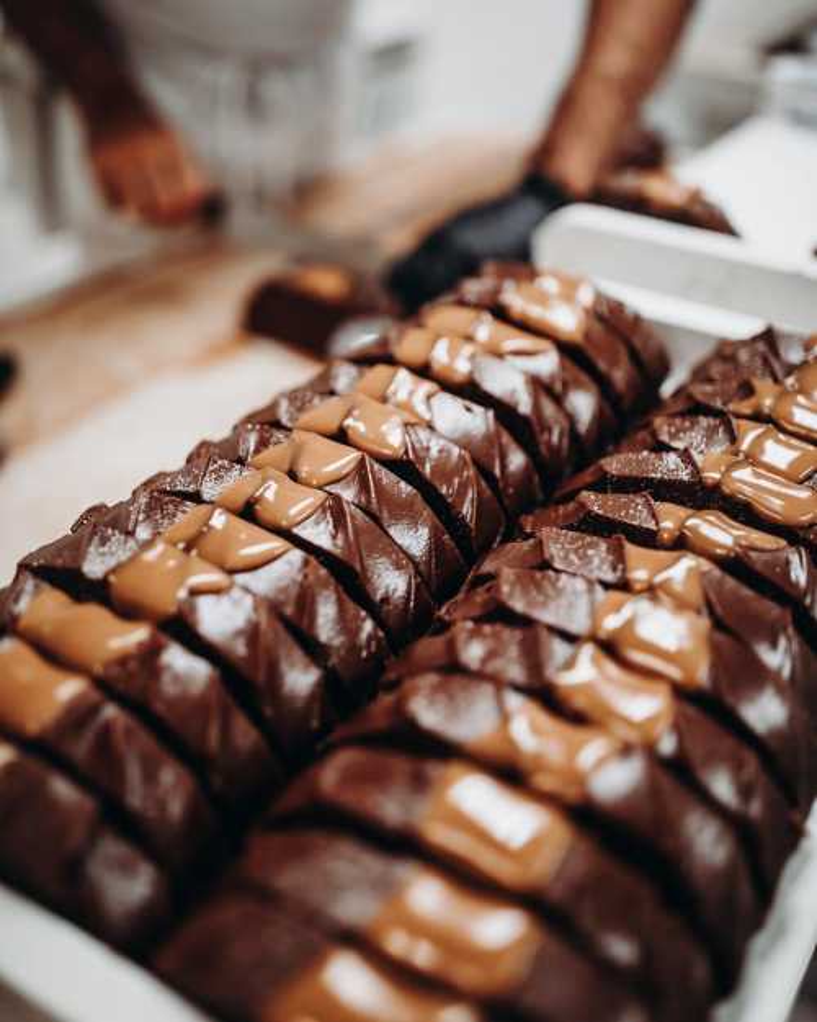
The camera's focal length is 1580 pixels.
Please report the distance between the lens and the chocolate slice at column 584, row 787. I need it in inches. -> 17.8 in
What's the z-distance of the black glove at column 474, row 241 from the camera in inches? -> 40.1 in
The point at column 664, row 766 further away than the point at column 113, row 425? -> No
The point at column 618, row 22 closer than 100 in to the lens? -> Yes
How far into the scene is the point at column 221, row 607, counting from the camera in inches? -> 19.8 in
